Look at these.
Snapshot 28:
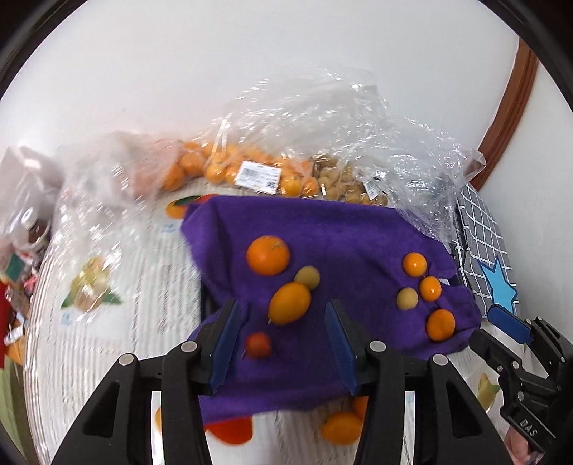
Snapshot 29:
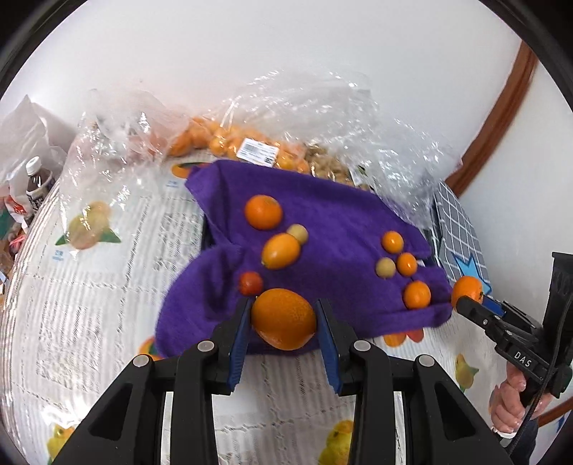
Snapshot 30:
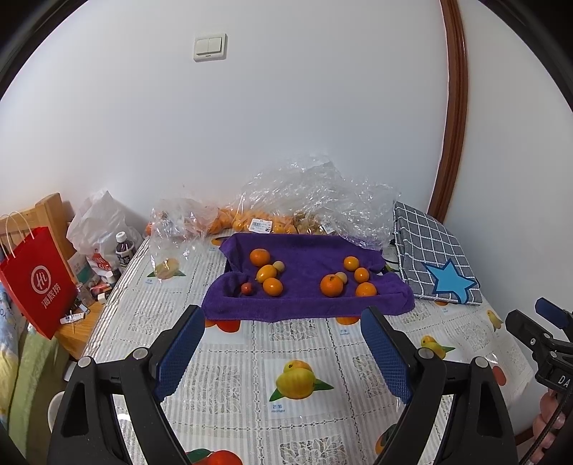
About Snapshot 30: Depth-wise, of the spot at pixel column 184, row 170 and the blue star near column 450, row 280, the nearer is the blue star near column 450, row 280.
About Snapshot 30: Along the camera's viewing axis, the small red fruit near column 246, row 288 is 0.381 m out.
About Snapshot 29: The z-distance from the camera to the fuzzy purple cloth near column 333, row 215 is 0.314 m.
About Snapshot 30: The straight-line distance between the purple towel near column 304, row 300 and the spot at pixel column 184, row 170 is 0.508 m.
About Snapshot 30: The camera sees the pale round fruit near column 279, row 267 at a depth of 0.442 m.
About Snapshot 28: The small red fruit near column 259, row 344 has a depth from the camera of 0.164 m.
